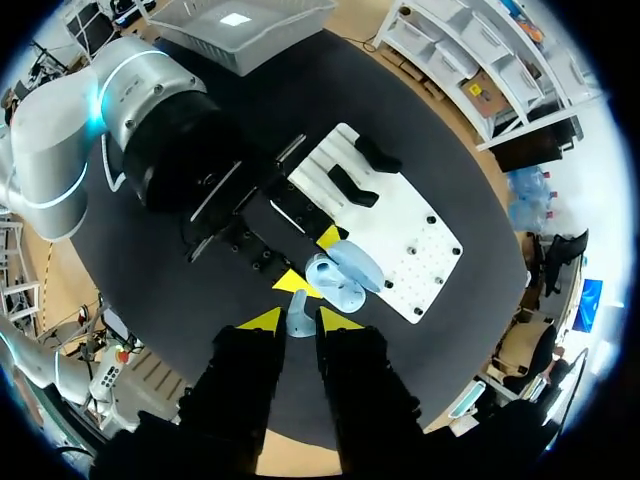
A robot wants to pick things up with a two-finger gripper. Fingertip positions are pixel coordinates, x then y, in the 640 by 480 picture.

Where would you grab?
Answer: [[337, 201], [357, 177]]

